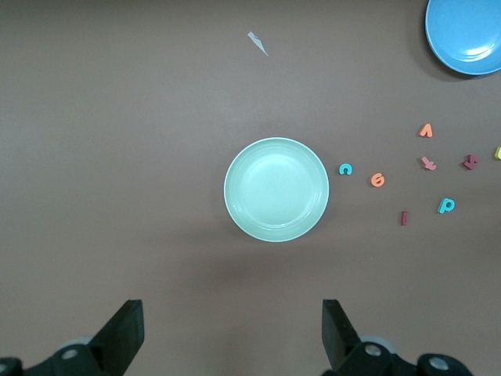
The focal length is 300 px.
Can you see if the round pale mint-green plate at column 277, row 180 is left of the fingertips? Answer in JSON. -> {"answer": false}
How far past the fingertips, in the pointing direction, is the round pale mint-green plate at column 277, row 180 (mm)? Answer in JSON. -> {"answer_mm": 430}
